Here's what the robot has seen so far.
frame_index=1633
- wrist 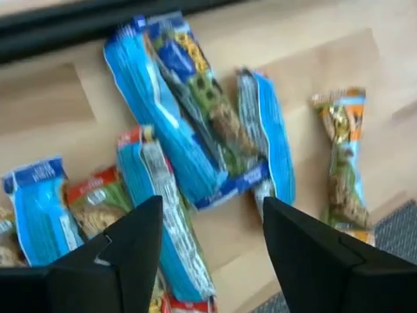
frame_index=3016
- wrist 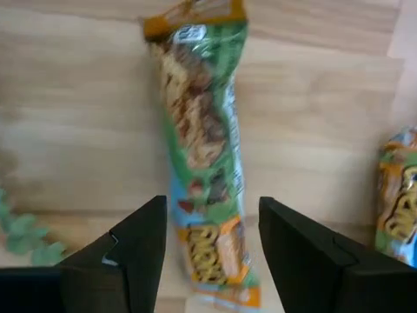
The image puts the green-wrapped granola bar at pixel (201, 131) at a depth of 10.3 cm.
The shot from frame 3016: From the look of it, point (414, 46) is 13.0 cm from the camera.
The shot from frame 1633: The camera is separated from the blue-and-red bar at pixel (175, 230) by 17.6 cm.
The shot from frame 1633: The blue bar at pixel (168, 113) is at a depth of 17.9 cm.
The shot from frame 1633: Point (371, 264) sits 6.0 cm from the camera.
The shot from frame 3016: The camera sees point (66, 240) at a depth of 12.9 cm.
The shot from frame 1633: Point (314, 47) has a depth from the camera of 25.6 cm.
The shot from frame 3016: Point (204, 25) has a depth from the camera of 9.4 cm.
